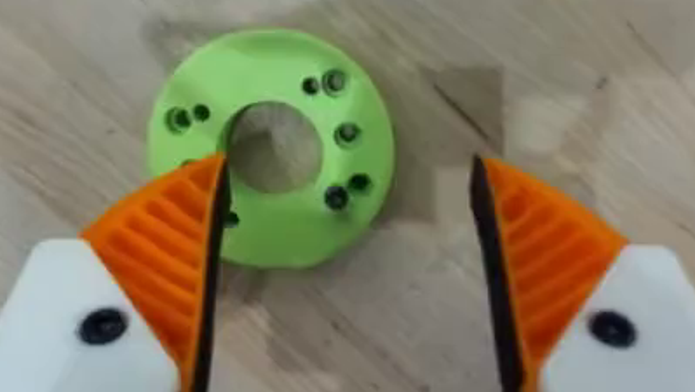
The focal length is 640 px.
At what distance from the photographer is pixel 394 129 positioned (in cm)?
25.2

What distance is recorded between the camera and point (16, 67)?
24.9 cm

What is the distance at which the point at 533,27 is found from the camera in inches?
9.70

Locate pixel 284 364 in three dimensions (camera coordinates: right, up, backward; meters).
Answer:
(-0.026, -0.069, -0.266)

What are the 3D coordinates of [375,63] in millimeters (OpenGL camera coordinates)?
(11, 52, -249)

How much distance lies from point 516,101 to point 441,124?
0.101 ft

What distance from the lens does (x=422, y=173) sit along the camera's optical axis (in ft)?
0.835

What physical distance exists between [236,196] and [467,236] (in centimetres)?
9.4

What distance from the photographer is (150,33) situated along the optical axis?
0.810 ft

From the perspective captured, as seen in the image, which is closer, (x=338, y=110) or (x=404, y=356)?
(x=338, y=110)

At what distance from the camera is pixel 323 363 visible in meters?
0.266

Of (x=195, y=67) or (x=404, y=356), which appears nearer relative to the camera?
(x=195, y=67)

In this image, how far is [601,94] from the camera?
250 millimetres

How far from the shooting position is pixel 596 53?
248 millimetres

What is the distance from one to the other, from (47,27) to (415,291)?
0.179 m

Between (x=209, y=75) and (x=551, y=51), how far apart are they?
132 millimetres
